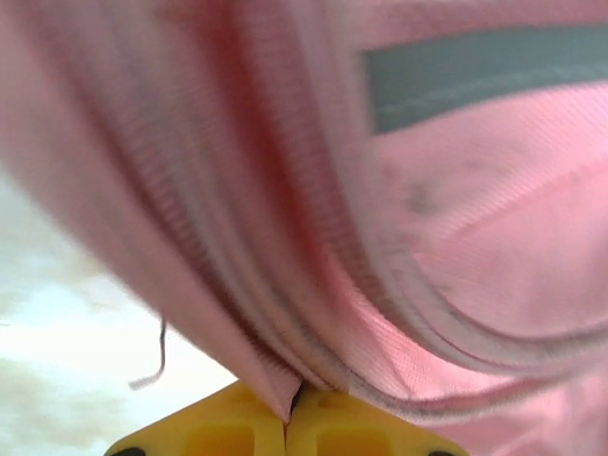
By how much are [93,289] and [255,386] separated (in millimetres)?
126

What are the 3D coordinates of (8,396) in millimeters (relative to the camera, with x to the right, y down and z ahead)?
(-120, 68, 177)

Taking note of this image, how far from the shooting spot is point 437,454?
6.5 cm

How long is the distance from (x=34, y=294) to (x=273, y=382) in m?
0.134

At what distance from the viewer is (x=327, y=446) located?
0.237 feet

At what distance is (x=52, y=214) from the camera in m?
0.161

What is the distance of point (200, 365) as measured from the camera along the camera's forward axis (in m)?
0.210

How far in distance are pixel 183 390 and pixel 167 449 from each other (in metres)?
0.157

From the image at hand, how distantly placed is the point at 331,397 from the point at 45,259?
0.448ft

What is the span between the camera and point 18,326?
6.75 inches

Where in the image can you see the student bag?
(477, 242)

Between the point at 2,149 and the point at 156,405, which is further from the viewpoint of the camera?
the point at 156,405

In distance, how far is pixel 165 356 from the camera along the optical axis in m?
0.201

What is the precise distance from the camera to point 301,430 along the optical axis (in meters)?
0.070

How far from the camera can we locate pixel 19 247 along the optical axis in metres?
0.164

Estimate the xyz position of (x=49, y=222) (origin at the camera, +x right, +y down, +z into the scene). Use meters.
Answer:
(-0.095, -0.002, 0.166)

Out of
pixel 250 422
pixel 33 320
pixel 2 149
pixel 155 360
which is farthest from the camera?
pixel 155 360

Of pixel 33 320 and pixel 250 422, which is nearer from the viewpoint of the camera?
pixel 250 422
